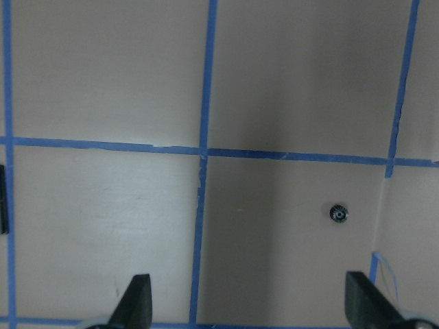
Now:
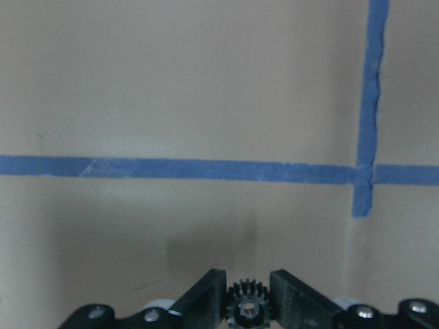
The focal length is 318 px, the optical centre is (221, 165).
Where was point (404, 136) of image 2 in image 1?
[406, 147]
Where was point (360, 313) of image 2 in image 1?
on the gripper
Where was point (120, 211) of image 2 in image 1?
[295, 173]
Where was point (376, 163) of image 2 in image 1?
[395, 157]
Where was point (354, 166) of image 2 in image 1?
[387, 158]
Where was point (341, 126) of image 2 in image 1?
[383, 142]
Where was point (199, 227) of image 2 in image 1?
[325, 180]
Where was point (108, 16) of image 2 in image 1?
[298, 97]
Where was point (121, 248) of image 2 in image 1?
[293, 188]
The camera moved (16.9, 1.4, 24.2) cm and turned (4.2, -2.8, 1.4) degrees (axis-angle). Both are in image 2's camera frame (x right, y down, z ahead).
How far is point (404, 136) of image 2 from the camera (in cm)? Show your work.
In image 1: (406, 147)
Lens distortion: small
Without the rotation = (406, 147) rotated by (-4.2, 2.8, -1.4) degrees = (427, 165)
Disparity in y = 165 − 136 = 29 px
Pixels from centre = 165 − 165 = 0 px
Depth = (focal length × move down − pixels from centre × move ahead) / disparity = (318 × 1.4 − 0 × 24.2) / 29 = (445.2 − 0) / 29 = 445.2 / 29 = 15.4 cm
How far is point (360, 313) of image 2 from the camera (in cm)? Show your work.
In image 1: it moves with the camera, so can't triangulate
Estimated depth ≈ 9.4 cm
